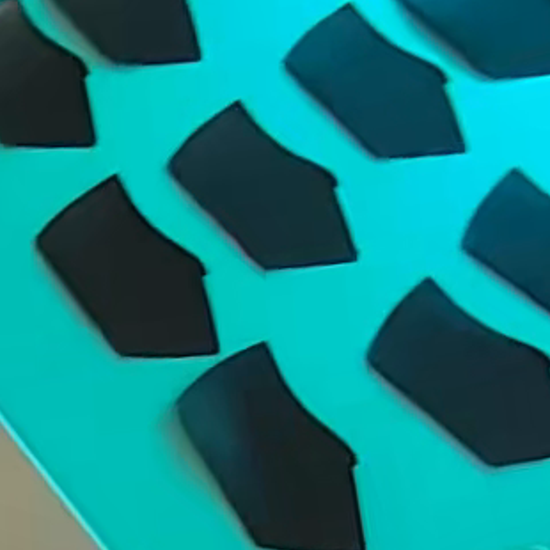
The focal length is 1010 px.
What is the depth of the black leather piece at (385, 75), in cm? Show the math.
Edge pixels: (320, 21), (462, 152)
Real size ≈ 13.0 cm
Size in the image = √((462 - 320)² + (152 - 21)²) = 193 px
Distance from the camera = focal length × real size / size in the image = 1010 × 13.0 / 193 = 68.0 cm
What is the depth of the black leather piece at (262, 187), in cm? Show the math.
Edge pixels: (207, 120), (350, 262)
Real size ≈ 13.0 cm
Size in the image = √((350 - 207)² + (262 - 120)²) = 202 px
Distance from the camera = focal length × real size / size in the image = 1010 × 13.0 / 202 = 65.0 cm
